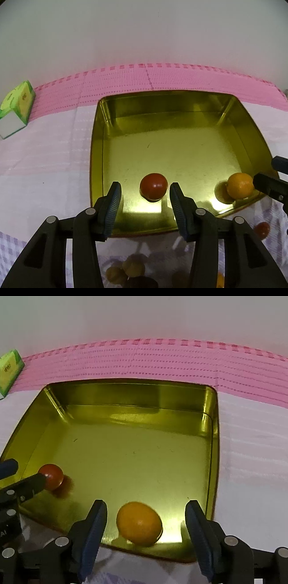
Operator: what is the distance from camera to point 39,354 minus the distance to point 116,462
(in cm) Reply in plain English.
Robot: It's 21.6 cm deeper.
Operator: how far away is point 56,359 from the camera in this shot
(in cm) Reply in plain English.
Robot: I'd estimate 39.2 cm.
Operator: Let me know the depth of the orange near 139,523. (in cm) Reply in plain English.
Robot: The depth is 13.9 cm.
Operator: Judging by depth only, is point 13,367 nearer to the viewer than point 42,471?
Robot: No
